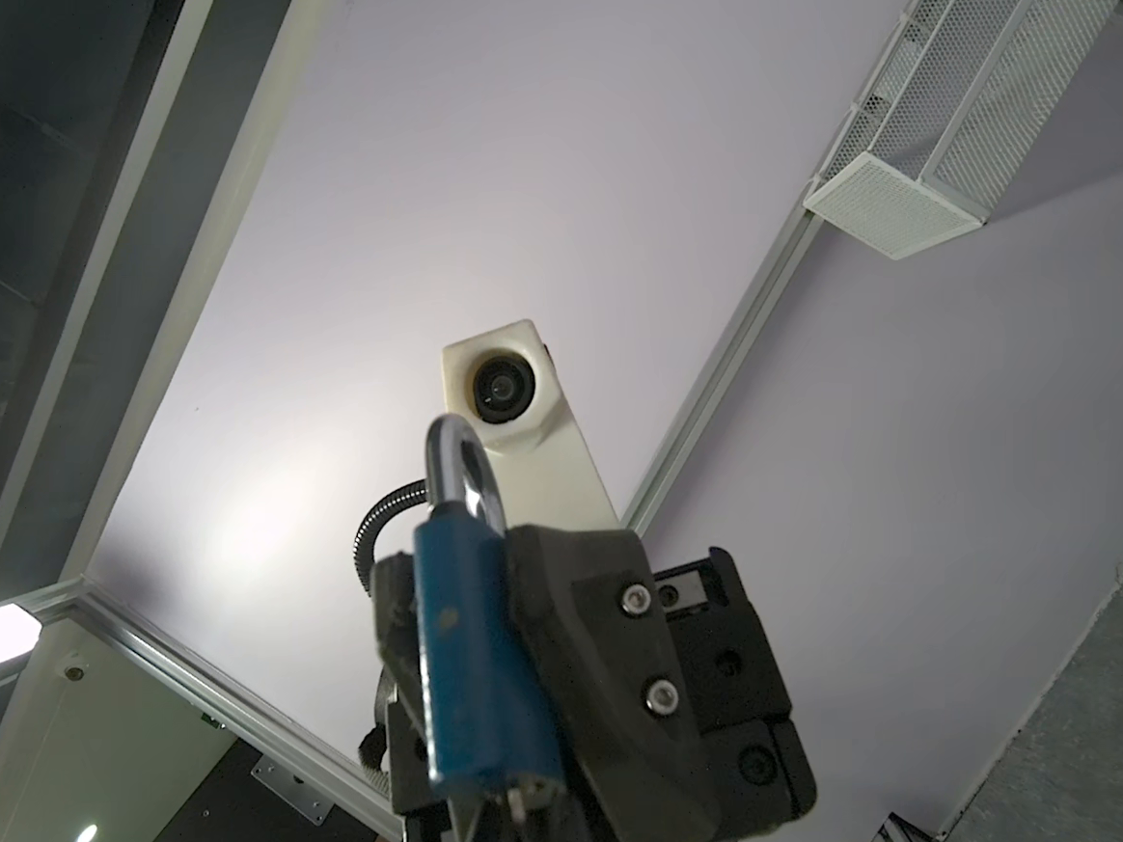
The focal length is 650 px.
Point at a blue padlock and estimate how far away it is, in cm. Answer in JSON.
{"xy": [489, 719], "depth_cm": 8.6}
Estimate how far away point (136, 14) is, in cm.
204.2
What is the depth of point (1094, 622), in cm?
61.1
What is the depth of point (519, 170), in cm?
67.5
